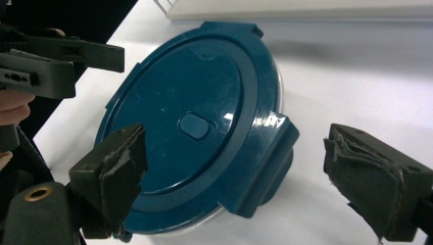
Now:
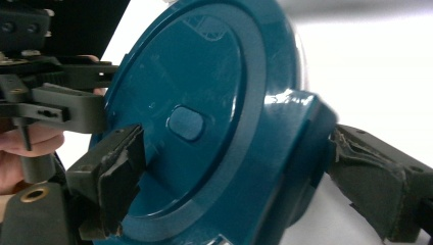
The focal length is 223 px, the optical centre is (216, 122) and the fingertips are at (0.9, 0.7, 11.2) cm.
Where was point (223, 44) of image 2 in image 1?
[226, 73]
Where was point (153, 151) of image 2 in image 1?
[161, 146]
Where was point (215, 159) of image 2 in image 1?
[214, 154]
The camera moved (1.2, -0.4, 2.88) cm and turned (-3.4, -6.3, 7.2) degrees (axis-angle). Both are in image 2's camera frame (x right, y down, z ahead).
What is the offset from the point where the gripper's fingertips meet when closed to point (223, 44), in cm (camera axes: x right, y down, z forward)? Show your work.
Same point in image 1: (226, 73)
Lens distortion: small
Corrected for the turn = (226, 73) rotated by (3.4, 6.3, -7.2) degrees = (244, 56)
Disparity in x = 244 - 223 = 21 px
Pixels from centre = 244 - 216 = 28 px
Depth = (focal length · move right - pixels from centre · move ahead) / disparity = (223 · 1.2 - 28 · 2.88) / 21 = (267.6 - 80.64) / 21 = 186.96 / 21 = 8.9 cm
Right of the camera = (x - centre x) · depth / focal length = (223 - 216) · 8.9 / 223 = 0.3 cm
Down from the camera = (y - centre y) · depth / focal length = (44 - 122) · 8.9 / 223 = -3.1 cm
From the fingertips = (right, down, depth) - fingertips = (0.3, -3.1, 8.9) - (0.9, 0.7, 11.2) = (-0.6, -3.8, -2.3) cm
Between the fingers? no
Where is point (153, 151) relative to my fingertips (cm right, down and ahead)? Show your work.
Same point in image 1: (161, 146)
Lens distortion: small
Corrected for the turn = (161, 146) rotated by (3.4, 6.3, -7.2) degrees = (189, 137)
Disparity in x = 189 - 153 = 36 px
Pixels from centre = 189 - 216 = -27 px
Depth = (focal length · move right - pixels from centre · move ahead) / disparity = (223 · 1.2 - (-27) · 2.88) / 36 = (267.6 - (-77.76)) / 36 = 345.36 / 36 = 9.6 cm
Right of the camera = (x - centre x) · depth / focal length = (153 - 216) · 9.6 / 223 = -2.7 cm
Down from the camera = (y - centre y) · depth / focal length = (151 - 122) · 9.6 / 223 = 1.2 cm
From the fingertips = (right, down, depth) - fingertips = (-2.7, 1.2, 9.6) - (0.9, 0.7, 11.2) = (-3.6, 0.5, -1.6) cm
Between the fingers? maybe
